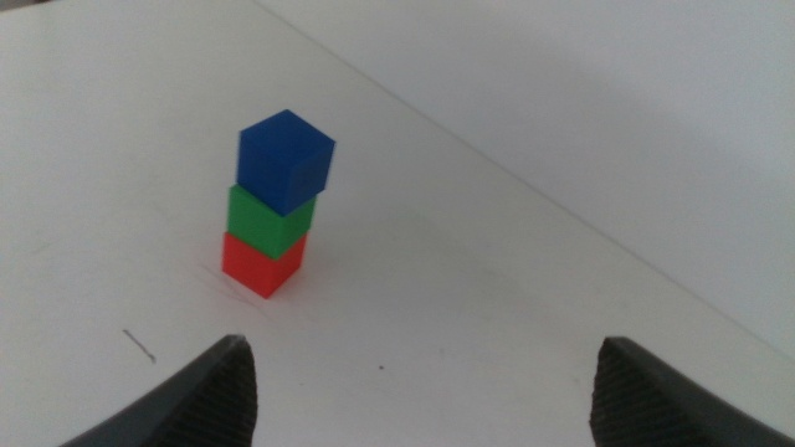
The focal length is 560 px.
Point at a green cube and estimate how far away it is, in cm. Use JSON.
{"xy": [268, 230], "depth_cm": 43.9}
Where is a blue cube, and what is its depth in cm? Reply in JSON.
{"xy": [286, 148], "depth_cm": 40.2}
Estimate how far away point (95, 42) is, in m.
0.685
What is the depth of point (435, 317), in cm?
53.8
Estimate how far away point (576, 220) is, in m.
0.707
